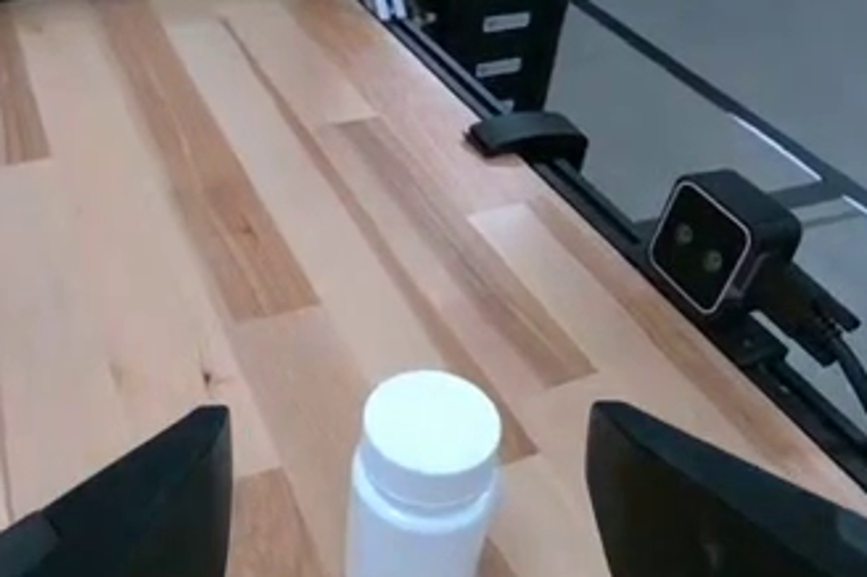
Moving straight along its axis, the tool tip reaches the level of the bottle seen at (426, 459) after 8.9 centimetres.
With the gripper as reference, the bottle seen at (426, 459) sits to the right.
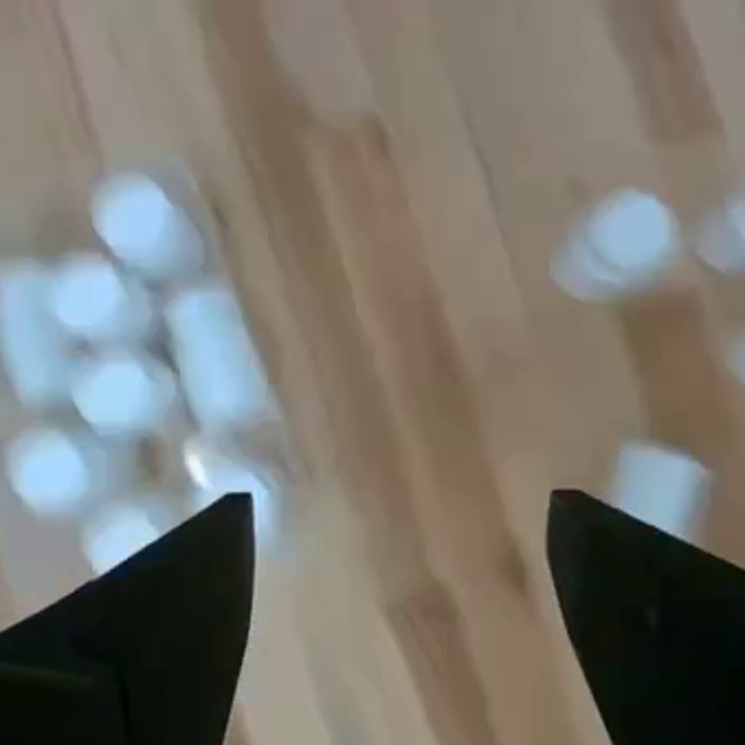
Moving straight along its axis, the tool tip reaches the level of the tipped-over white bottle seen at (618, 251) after 22.8 centimetres.
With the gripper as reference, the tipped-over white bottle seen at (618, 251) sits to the right.
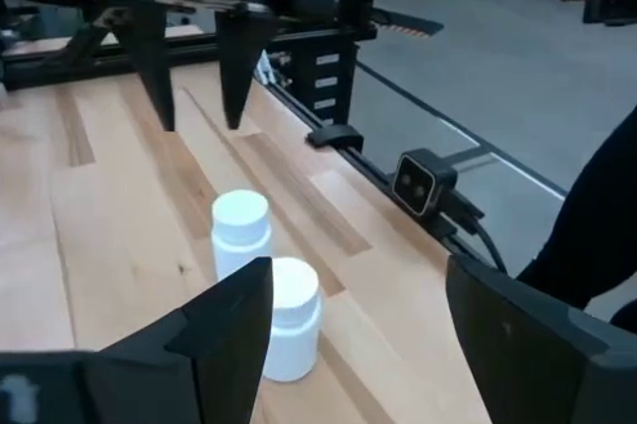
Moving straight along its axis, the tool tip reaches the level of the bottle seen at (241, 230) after 14.1 centimetres.
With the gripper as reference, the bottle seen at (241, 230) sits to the left.
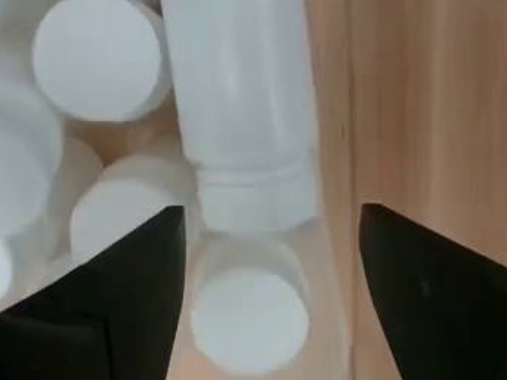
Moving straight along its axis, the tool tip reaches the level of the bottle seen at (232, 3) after 3.3 centimetres.
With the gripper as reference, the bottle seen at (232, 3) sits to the left.
